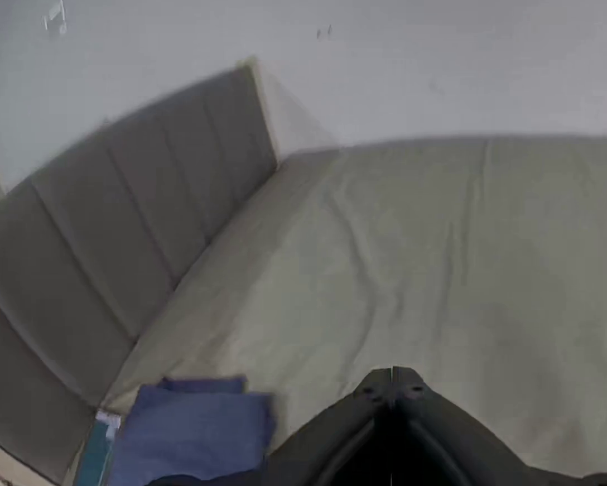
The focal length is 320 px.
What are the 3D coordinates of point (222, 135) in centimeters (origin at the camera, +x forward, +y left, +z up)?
(86.2, 23.8, 29.5)

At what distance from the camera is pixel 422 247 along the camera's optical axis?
0.530 meters

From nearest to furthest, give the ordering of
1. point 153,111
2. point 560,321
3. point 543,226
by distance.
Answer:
point 560,321 → point 543,226 → point 153,111

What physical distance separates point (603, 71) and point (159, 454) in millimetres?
1430

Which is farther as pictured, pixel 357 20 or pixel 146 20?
pixel 146 20

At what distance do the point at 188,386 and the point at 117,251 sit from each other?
0.289m

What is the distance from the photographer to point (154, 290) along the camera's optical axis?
63.8 cm

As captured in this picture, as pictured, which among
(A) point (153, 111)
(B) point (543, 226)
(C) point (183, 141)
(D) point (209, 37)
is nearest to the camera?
(B) point (543, 226)

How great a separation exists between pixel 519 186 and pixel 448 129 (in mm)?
409

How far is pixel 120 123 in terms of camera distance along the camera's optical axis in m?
0.565

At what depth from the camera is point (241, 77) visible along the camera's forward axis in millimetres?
942

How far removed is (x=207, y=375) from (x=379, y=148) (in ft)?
2.728

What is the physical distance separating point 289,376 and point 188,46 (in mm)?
1158

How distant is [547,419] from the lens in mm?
236

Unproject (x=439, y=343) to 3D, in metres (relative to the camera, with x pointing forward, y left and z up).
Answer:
(0.371, -0.171, -0.134)

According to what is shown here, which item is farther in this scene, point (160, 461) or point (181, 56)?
point (181, 56)

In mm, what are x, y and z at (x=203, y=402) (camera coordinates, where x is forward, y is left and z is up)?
(401, 150, -216)

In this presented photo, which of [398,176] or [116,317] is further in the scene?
[398,176]

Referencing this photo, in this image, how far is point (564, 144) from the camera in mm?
709

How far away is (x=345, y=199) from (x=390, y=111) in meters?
0.426

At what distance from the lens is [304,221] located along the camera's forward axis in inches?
28.39

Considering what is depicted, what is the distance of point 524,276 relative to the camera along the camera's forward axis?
0.401m

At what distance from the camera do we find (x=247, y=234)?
758 mm
